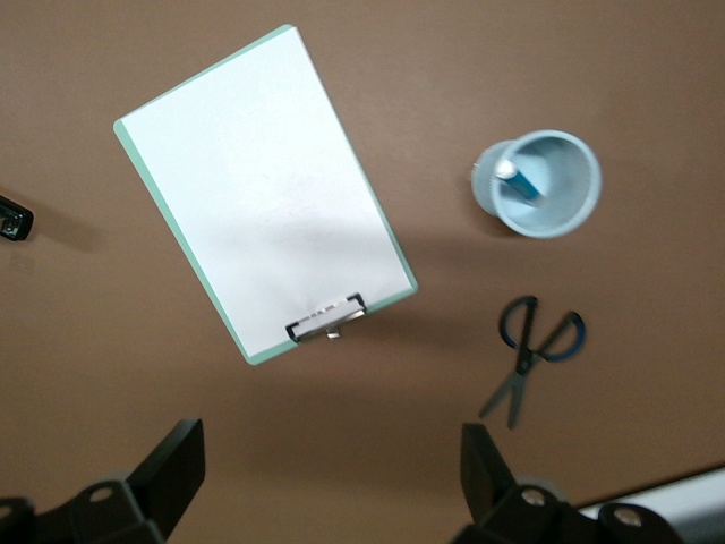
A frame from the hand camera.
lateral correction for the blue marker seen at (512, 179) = Right
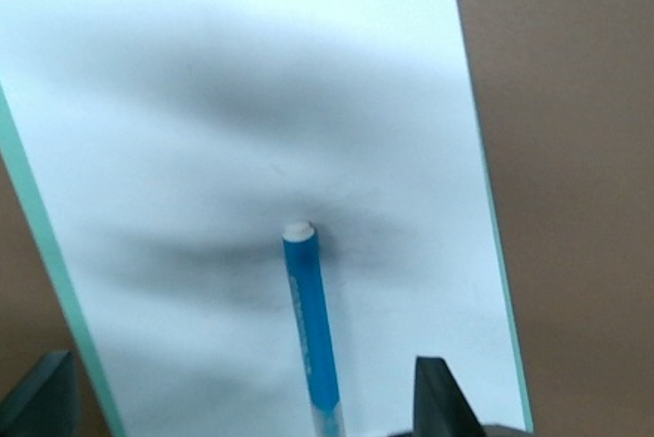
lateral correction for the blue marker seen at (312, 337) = Right
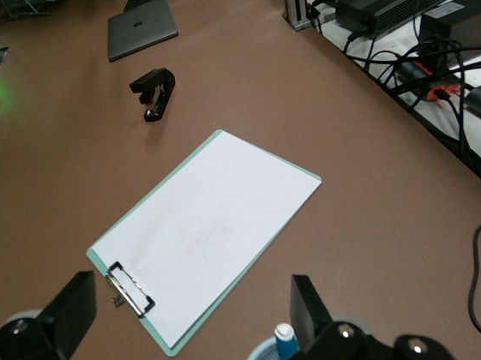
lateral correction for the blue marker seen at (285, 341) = Right
